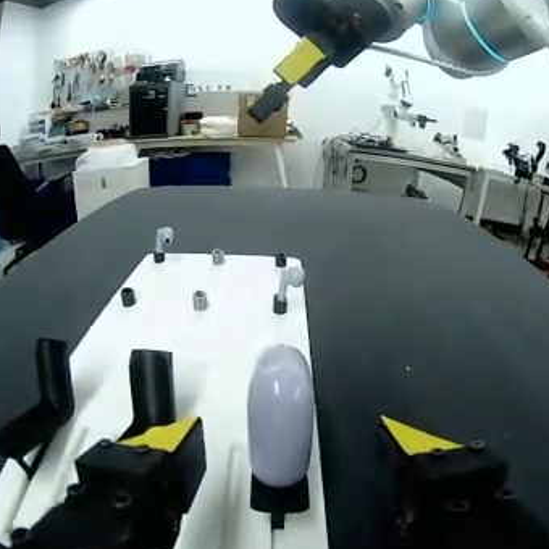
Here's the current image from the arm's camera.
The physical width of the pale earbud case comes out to twenty-two millimetres.
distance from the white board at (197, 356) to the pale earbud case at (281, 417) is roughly one hundred fifteen millimetres
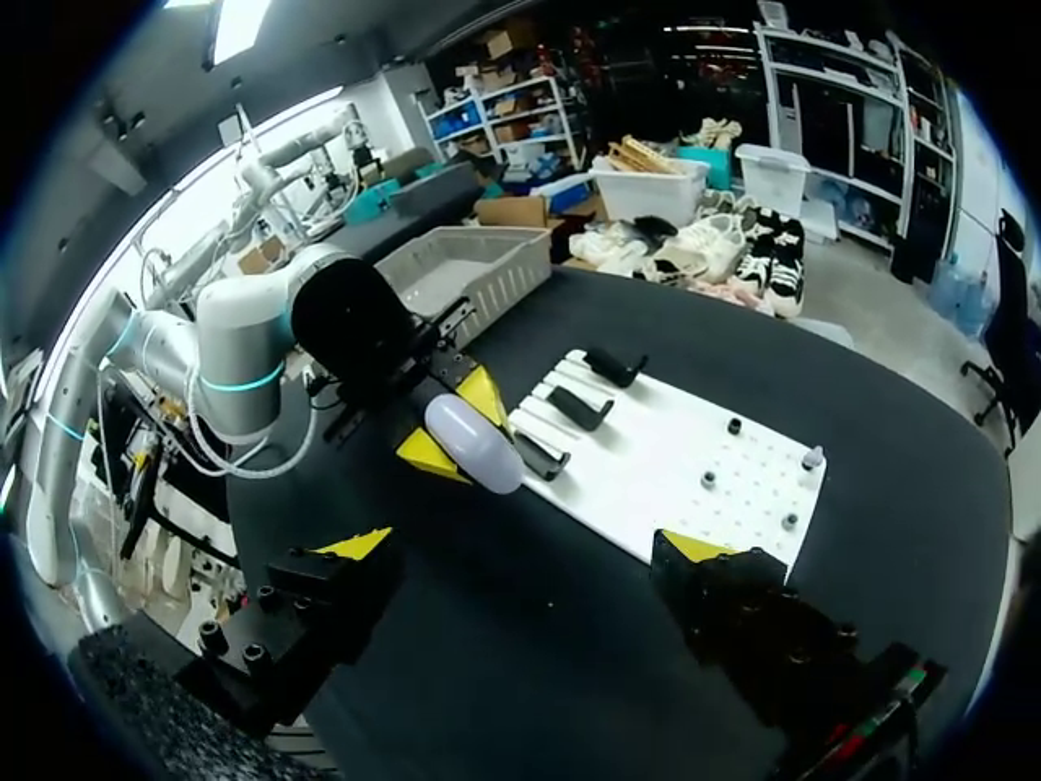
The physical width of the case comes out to twenty-three millimetres.
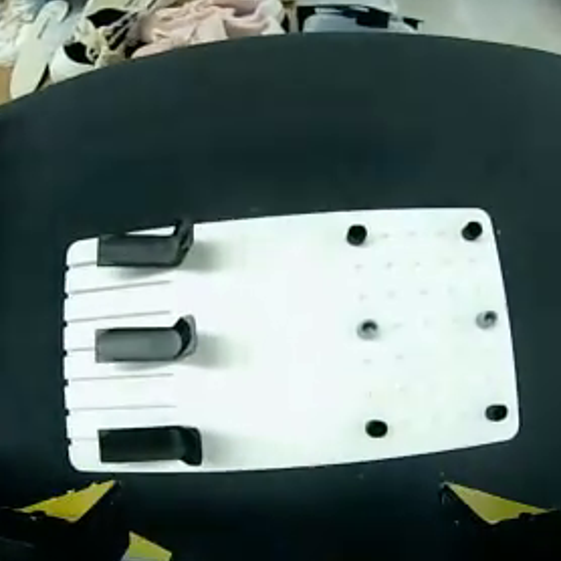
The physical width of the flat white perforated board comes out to one hundred sixty millimetres.
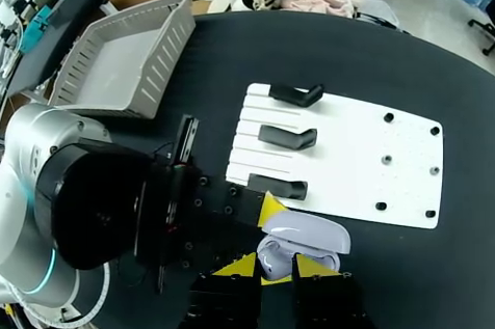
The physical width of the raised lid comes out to sixteen millimetres.
